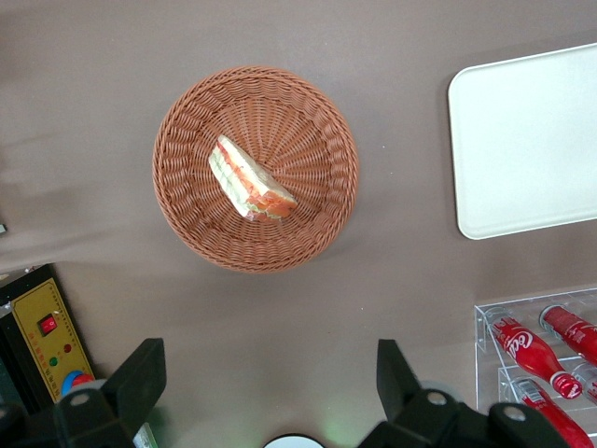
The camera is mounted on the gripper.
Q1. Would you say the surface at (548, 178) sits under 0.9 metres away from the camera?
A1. Yes

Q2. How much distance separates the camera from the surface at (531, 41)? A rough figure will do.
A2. I'd say 0.52 metres.

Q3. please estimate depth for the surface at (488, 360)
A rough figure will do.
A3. Depth: 0.65 metres.

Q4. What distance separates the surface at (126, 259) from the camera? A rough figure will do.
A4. 0.60 metres or so.

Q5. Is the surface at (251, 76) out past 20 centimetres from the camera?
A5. Yes

